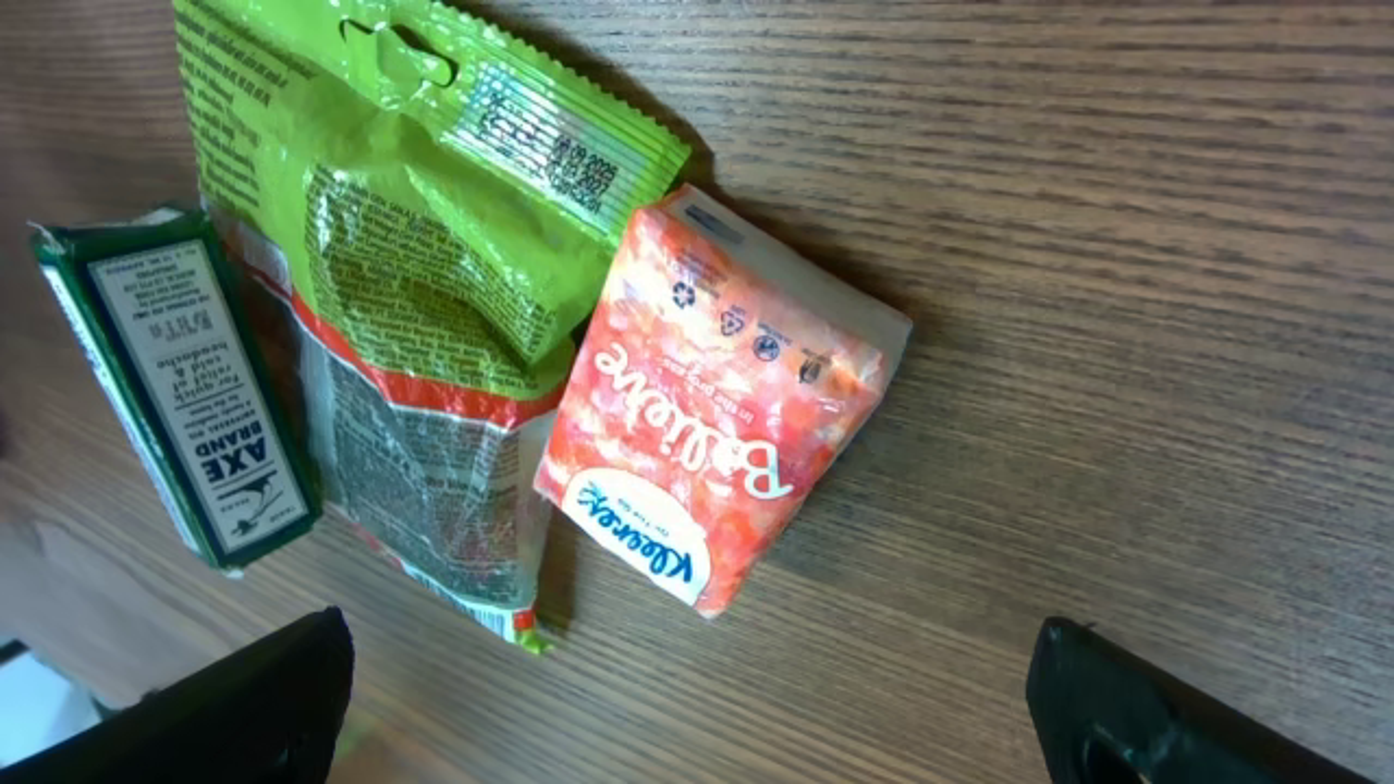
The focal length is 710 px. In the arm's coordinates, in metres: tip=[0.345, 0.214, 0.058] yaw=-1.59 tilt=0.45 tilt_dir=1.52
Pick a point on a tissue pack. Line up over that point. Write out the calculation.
Tissue pack: at (708, 403)
Where the gripper would land: (793, 493)
Gap right in the image ~ -0.017 m
Gap up in the image ~ 0.016 m
Image right, in the arm's axes = (cos(yaw), sin(yaw)) = (cos(-1.59), sin(-1.59)) = (-0.019, -1.000)
Image up, in the arm's axes = (-sin(yaw), cos(yaw)) = (1.000, -0.019)
Move = gap right * image right + gap up * image up = -0.017 * (-0.019, -1.000) + 0.016 * (1.000, -0.019) = (0.016, 0.017) m
New position = tip + move = (0.345, 0.214) + (0.016, 0.017) = (0.361, 0.231) m
Length of the move = sqrt(0.016**2 + 0.017**2) = 0.023 m
Lined up before moving (within 0.02 m)? 0.023 >= 0.02, so no
